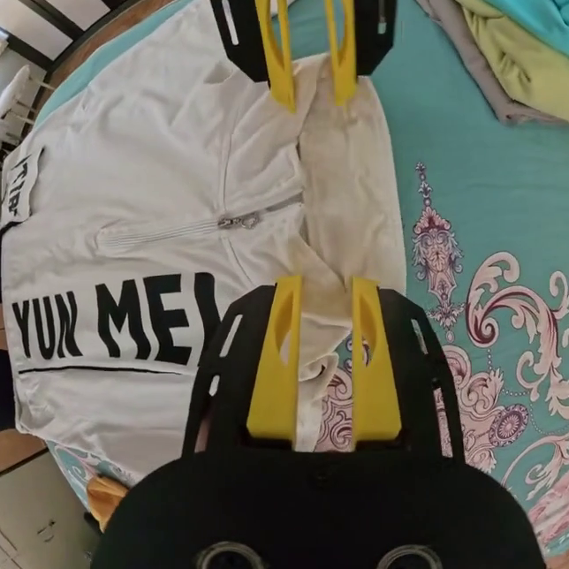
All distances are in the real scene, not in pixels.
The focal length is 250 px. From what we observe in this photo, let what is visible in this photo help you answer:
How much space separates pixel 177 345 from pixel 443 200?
0.938ft

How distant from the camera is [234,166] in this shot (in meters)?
0.21

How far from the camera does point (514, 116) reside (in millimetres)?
145

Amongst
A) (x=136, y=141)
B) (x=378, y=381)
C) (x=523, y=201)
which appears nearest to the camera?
(x=378, y=381)

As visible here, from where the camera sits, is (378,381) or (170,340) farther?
(170,340)

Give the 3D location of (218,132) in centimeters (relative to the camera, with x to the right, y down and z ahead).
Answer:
(-6.7, -14.5, 21.1)

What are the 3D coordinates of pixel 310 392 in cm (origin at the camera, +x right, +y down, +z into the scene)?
(2.0, 9.0, 19.5)

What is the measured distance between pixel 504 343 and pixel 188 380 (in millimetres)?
312

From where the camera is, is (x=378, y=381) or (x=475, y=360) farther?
(x=475, y=360)

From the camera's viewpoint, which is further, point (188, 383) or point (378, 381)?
point (188, 383)

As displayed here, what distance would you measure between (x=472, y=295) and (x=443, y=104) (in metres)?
0.20

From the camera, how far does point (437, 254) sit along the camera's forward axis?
0.608ft

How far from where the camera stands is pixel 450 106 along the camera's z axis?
0.18 meters

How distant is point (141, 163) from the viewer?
0.768 ft

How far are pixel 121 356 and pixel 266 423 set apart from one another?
0.27 meters

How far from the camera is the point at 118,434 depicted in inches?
10.46

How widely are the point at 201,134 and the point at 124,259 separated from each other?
15.4cm

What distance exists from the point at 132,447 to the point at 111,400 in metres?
0.07

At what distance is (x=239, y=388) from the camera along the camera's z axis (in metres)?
0.07

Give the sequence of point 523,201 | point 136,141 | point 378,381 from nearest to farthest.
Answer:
1. point 378,381
2. point 523,201
3. point 136,141

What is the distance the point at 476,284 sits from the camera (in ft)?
0.58

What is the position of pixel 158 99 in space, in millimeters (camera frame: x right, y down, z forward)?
(-158, -216, 228)

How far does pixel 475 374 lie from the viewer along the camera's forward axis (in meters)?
0.18
